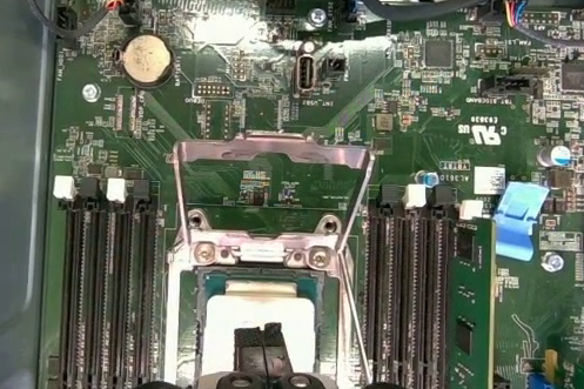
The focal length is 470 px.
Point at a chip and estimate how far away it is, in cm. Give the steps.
Pixel: (576, 72)
Edge pixels: (575, 61), (575, 91)
Apparent size = 91 - 61 = 30 px
Physical size ≈ 1.3 cm
Distance = focal length * physical size / apparent size = 470 * 1.3 / 30 = 20.4 cm
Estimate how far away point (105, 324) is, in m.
0.190
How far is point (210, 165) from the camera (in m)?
0.194
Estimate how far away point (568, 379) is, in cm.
17.1
